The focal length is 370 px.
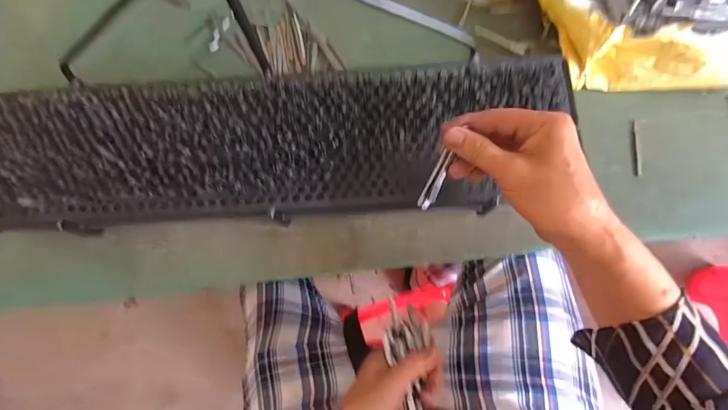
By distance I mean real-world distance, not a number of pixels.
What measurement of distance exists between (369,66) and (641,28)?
0.32 metres

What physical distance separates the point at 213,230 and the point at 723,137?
1.909ft

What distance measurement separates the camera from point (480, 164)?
27.6 centimetres

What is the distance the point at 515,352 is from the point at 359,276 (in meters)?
0.61

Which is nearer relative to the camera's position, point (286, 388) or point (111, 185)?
point (111, 185)

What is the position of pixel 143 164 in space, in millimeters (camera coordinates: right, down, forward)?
(-213, -39, 365)

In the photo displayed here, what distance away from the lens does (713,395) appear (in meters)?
0.23

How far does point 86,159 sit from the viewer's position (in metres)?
0.37

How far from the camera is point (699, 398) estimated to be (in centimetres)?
23.7

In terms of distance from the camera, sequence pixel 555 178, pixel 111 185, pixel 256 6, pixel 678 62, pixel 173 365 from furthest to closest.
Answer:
1. pixel 173 365
2. pixel 256 6
3. pixel 678 62
4. pixel 111 185
5. pixel 555 178

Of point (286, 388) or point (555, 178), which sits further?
point (286, 388)

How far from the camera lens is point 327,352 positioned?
18.43 inches

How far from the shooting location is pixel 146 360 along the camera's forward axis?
100.2 centimetres

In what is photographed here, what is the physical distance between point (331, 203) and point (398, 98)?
4.77 inches

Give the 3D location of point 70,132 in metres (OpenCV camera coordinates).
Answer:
(-0.290, -0.071, 0.374)

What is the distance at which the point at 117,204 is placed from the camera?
37.3cm

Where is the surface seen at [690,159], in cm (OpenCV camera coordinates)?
(36.9, -5.1, 42.3)

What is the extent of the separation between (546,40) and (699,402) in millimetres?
396

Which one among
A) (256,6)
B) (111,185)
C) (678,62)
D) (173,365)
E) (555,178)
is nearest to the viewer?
(555,178)

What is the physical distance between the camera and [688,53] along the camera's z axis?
39.0 centimetres

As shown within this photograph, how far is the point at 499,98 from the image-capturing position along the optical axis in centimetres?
36.1

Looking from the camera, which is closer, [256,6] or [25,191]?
[25,191]

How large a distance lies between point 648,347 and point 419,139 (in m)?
0.24
